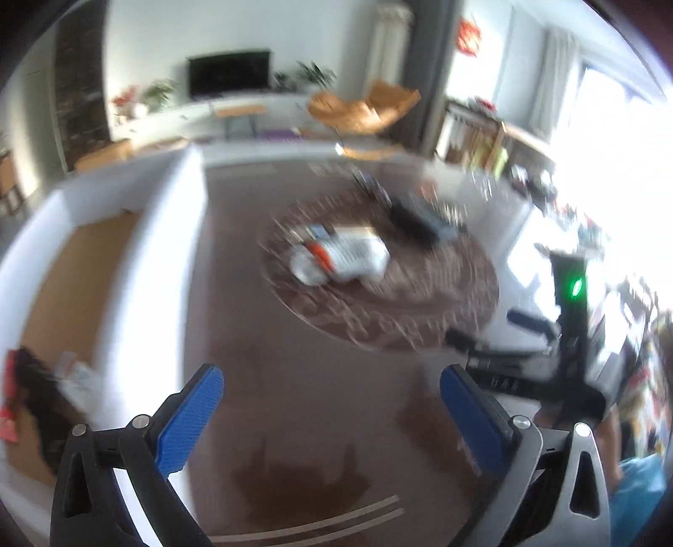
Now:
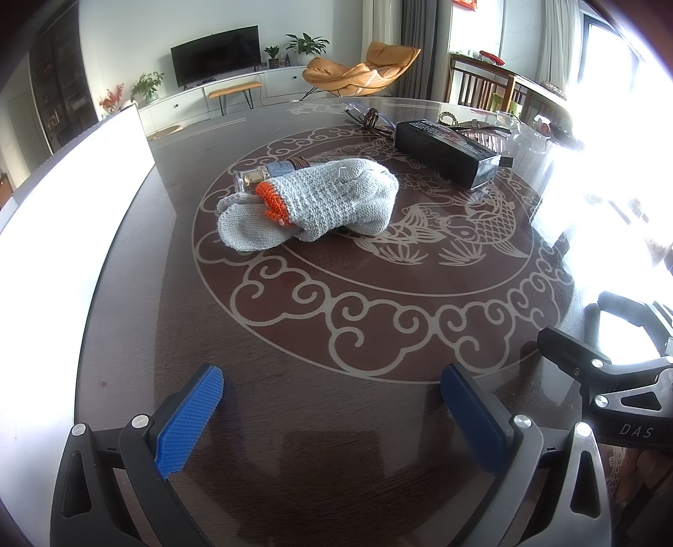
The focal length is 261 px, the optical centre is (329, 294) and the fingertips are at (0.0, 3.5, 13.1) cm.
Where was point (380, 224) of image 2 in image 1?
[378, 277]
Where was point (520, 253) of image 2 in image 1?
[457, 295]
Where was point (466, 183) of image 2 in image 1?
[428, 246]
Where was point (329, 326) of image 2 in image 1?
[348, 324]
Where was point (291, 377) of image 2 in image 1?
[331, 348]
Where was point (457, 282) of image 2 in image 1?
[416, 307]
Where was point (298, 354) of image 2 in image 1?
[334, 336]
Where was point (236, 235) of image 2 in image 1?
[303, 276]
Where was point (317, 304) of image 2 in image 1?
[342, 312]
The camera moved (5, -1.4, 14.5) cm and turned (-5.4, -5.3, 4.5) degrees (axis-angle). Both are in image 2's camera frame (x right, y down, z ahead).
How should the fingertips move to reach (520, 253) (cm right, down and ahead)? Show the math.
Same point in image 1: (457, 295)
Lens distortion: too large to triangulate
Estimated depth ≈ 17.6 cm
Right of the camera ≈ 16.3 cm
Down from the camera ≈ -3.5 cm
Offset = (right, down, depth) − fingertips = (16.3, -3.5, 17.6) − (0.0, 3.5, 13.1) = (16.3, -7.0, 4.5) cm
Would the fingertips close on that exact spot? no
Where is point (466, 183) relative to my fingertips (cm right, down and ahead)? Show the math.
Same point in image 1: (428, 246)
Lens distortion: too large to triangulate
Estimated depth ≈ 22.2 cm
Right of the camera ≈ 13.9 cm
Down from the camera ≈ -11.3 cm
Offset = (right, down, depth) − fingertips = (13.9, -11.3, 22.2) − (0.0, 3.5, 13.1) = (13.9, -14.8, 9.1) cm
Would the fingertips close on that exact spot? no
